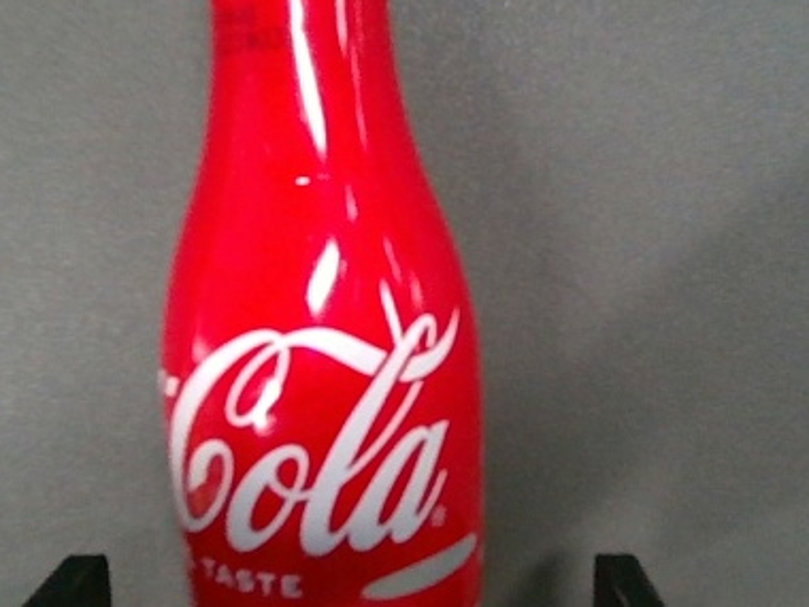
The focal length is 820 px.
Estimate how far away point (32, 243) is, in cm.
16.0
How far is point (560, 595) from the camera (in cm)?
17.0
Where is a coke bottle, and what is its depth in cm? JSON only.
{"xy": [322, 363], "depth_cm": 10.8}
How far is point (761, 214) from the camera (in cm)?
16.0
